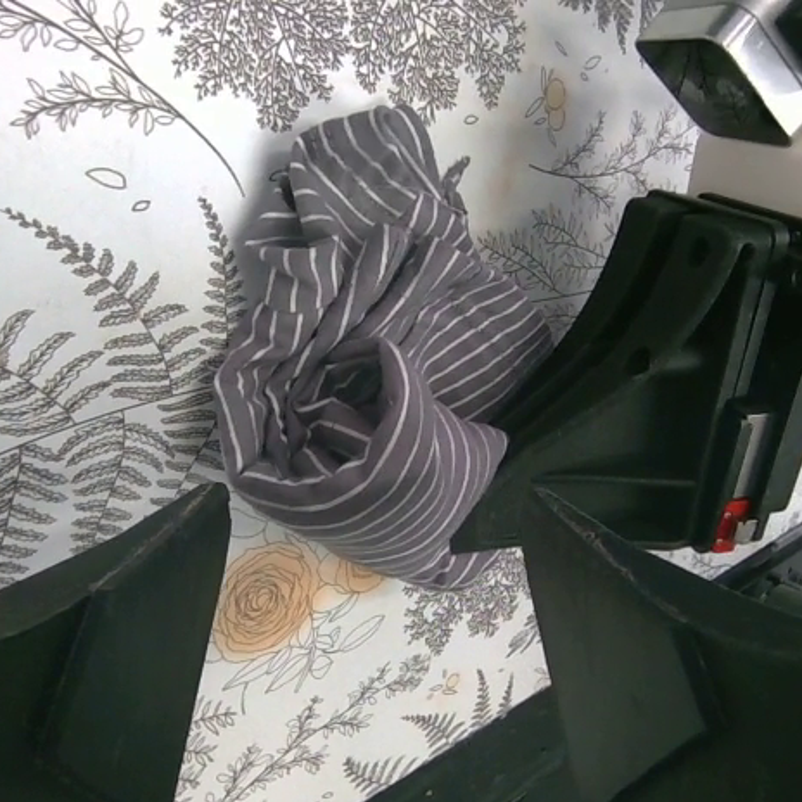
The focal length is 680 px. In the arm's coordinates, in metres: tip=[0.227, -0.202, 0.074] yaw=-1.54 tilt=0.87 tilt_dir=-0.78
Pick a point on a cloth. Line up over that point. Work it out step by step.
Cloth: pixel (363, 379)
Spot straight below the gripper: (343, 487)
Offset right in the picture ≈ 0.028 m
Offset up in the picture ≈ 0.016 m
Picture right, in the arm's axes = (cos(yaw), sin(yaw)) = (cos(-1.54), sin(-1.54)) = (0.031, -1.000)
Picture up, in the arm's axes = (-sin(yaw), cos(yaw)) = (1.000, 0.031)
Move = offset right × picture right + offset up × picture up = 0.028 × (0.031, -1.000) + 0.016 × (1.000, 0.031) = (0.017, -0.028) m
Goal = tip + move = (0.227, -0.202) + (0.017, -0.028) = (0.244, -0.230) m
Distance to move = √(0.017² + (-0.028)²) = 0.033 m
Lined up before moving (within 0.02 m)? 0.033 ≥ 0.02, so no
